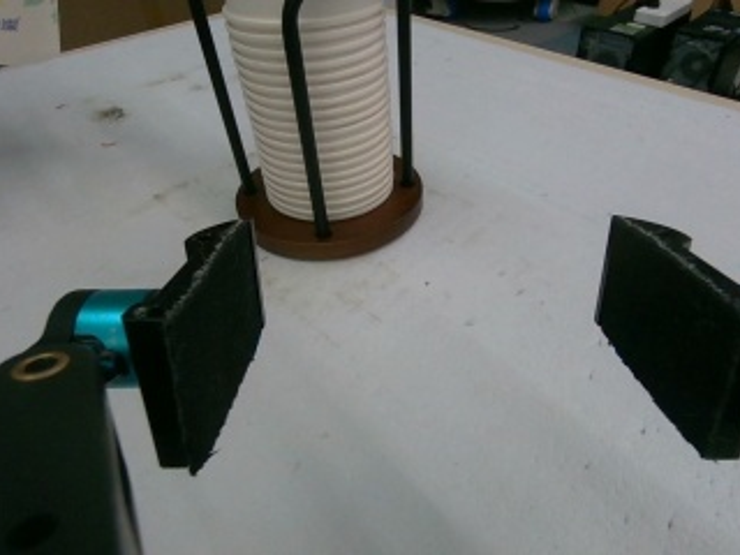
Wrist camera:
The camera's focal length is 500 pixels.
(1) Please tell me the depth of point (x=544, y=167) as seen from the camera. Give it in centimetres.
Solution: 32.0
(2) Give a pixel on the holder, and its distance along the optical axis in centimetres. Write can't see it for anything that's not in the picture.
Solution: (x=336, y=241), 25.4 cm
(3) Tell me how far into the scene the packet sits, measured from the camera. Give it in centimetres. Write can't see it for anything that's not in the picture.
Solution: can't see it
